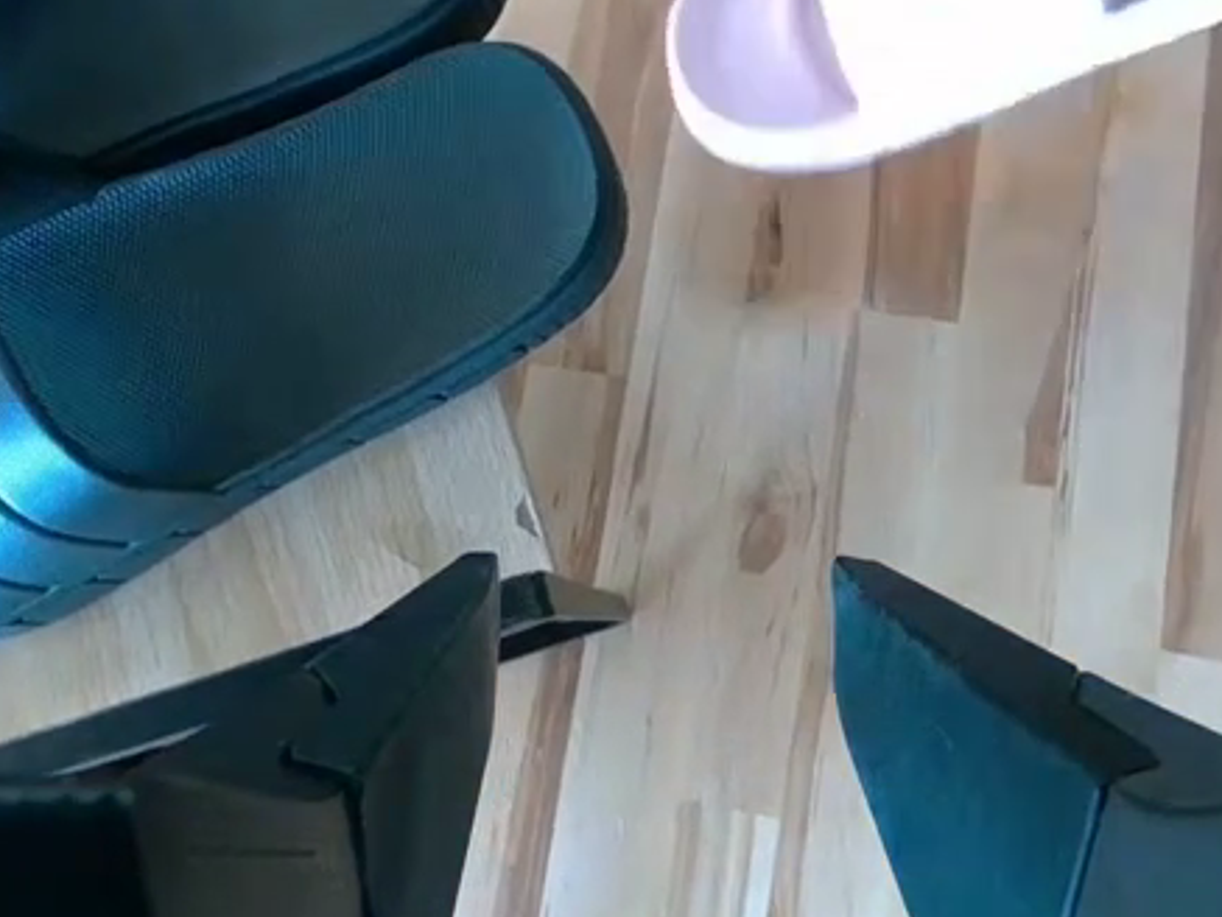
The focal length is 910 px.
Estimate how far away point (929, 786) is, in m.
0.080
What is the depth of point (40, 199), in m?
0.224
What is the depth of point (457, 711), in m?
0.084
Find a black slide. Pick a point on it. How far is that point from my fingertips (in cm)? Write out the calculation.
Where the fingertips would meet: at (680, 601), depth ≈ 11.0 cm
Black slide: at (82, 353), depth ≈ 21.2 cm
Forward = object depth - fingertip depth = 21.2 - 11.0 = 10.2 cm
Right of the fingertips ≈ -13.1 cm
Down from the fingertips ≈ -4.0 cm
Straight-line distance = sqrt(forward^2 + right^2 + down^2) = sqrt(10.2^2 + (-13.1)^2 + (-4.0)^2) = 17.1 cm
